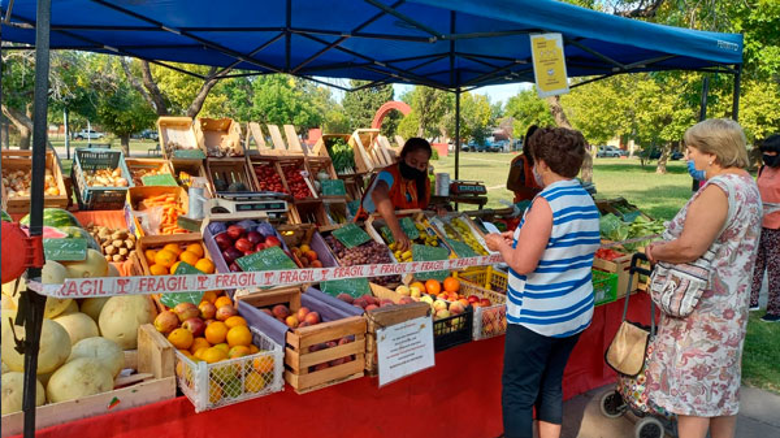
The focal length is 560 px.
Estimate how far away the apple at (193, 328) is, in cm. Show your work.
Edge pixels: (185, 320), (202, 333)
Real size ≈ 10.5 cm
Apparent size = √((202 - 185)² + (333 - 320)²) = 21 px
Distance from the camera = focal length · real size / apparent size = 560 · 10.5 / 21 = 280.0 cm
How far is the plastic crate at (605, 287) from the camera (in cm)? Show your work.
Edge pixels: (598, 269), (598, 305)
Real size ≈ 26.7 cm
Apparent size = 305 - 269 = 36 px
Distance from the camera = focal length · real size / apparent size = 560 · 26.7 / 36 = 415.3 cm
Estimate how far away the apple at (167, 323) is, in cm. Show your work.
Edge pixels: (156, 328), (176, 314)
Real size ≈ 12.0 cm
Apparent size = √((176 - 156)² + (328 - 314)²) = 24 px
Distance from the camera = focal length · real size / apparent size = 560 · 12.0 / 24 = 280.0 cm
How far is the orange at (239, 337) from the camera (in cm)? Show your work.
Edge pixels: (226, 336), (252, 336)
Real size ≈ 12.2 cm
Apparent size = 252 - 226 = 26 px
Distance from the camera = focal length · real size / apparent size = 560 · 12.2 / 26 = 262.8 cm
